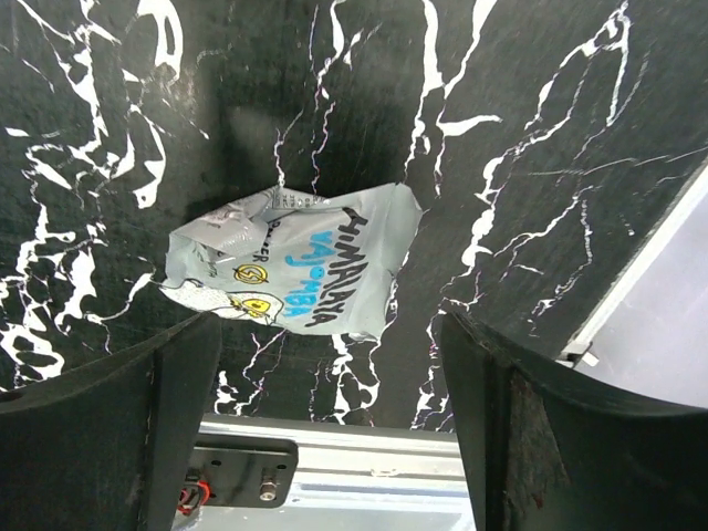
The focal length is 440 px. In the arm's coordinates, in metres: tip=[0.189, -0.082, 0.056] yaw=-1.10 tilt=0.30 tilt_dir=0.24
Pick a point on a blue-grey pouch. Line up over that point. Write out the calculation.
Blue-grey pouch: pixel (293, 271)
Spot straight below the gripper: (327, 267)
Error right in the picture ≈ -0.013 m
Error up in the picture ≈ 0.000 m
Picture right, in the arm's axes = (cos(yaw), sin(yaw)) = (cos(-1.10), sin(-1.10)) = (0.454, -0.891)
Picture up, in the arm's axes = (-sin(yaw), cos(yaw)) = (0.891, 0.454)
Move = error right × picture right + error up × picture up = -0.013 × (0.454, -0.891) + 0.000 × (0.891, 0.454) = (-0.006, 0.012) m
New position = tip + move = (0.189, -0.082) + (-0.006, 0.012) = (0.183, -0.070) m
Length of the move = √((-0.006)² + 0.012²) = 0.013 m
Lined up before moving (within 0.02 m)? 0.013 < 0.02, so yes
